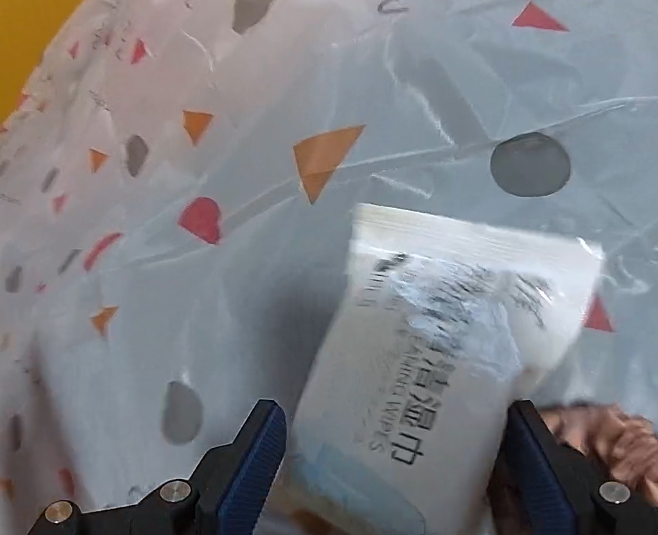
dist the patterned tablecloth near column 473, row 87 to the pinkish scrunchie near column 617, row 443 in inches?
Approximately 5.5 in.
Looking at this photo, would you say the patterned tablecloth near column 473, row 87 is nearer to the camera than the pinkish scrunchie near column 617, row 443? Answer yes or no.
No.
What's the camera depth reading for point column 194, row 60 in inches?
Approximately 8.9 in.
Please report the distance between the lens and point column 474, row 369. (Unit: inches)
Approximately 3.9 in.
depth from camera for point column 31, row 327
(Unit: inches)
Approximately 11.3 in.
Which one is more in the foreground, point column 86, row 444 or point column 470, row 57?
Point column 470, row 57.
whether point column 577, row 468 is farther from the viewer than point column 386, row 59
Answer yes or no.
No.
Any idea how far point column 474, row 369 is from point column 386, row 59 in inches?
Approximately 5.0 in.
